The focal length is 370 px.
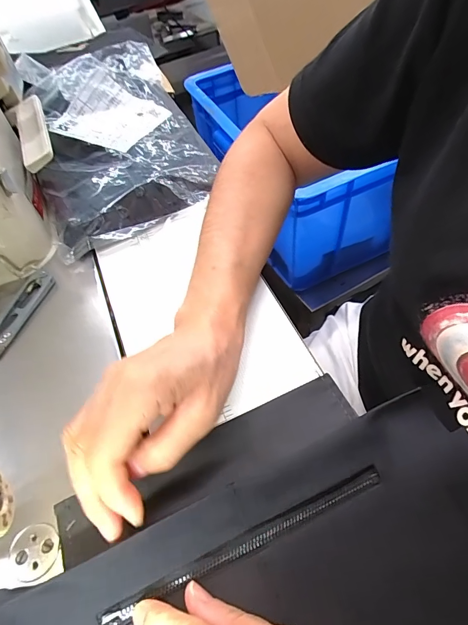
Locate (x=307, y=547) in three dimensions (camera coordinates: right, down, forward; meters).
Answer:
(0.038, 0.122, 0.195)

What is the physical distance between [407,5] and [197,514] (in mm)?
303

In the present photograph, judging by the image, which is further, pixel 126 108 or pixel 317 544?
pixel 126 108

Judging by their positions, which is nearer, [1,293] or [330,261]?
[1,293]

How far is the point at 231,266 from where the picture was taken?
25.6 cm

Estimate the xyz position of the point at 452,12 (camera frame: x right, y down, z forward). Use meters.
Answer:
(0.112, -0.154, 0.192)

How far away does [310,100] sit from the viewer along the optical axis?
0.279 m

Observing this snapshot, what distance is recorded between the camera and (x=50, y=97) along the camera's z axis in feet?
1.245

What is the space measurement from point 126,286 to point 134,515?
21.8 cm

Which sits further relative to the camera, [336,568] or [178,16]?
[178,16]

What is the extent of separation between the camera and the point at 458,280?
0.205 m

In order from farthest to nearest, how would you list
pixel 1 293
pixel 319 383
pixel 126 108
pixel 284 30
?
1. pixel 284 30
2. pixel 126 108
3. pixel 1 293
4. pixel 319 383

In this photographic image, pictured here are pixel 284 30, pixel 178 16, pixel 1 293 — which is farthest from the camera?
pixel 178 16

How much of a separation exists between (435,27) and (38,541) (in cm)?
35.4

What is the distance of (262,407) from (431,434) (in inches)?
3.87

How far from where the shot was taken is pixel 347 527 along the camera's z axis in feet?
0.654

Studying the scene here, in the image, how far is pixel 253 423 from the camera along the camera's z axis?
23.2 cm

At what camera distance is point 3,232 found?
296 millimetres

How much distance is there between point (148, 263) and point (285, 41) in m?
0.745

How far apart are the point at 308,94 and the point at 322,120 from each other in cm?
2.6

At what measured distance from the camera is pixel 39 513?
216 millimetres

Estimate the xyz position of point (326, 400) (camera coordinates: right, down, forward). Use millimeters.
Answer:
(59, 56, 236)

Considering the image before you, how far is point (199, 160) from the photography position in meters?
0.374
